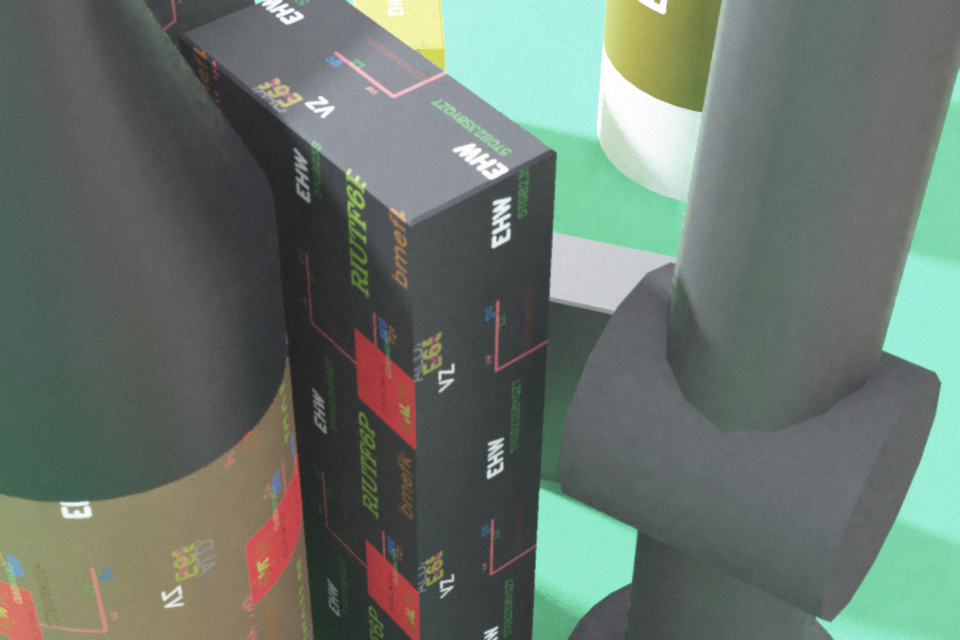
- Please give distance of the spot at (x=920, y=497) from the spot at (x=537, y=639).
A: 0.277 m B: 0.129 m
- B: 0.129 m
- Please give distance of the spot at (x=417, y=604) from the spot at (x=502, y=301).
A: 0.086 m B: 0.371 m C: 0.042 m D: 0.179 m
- A: 0.086 m
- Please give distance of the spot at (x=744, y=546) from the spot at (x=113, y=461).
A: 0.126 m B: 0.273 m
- A: 0.126 m
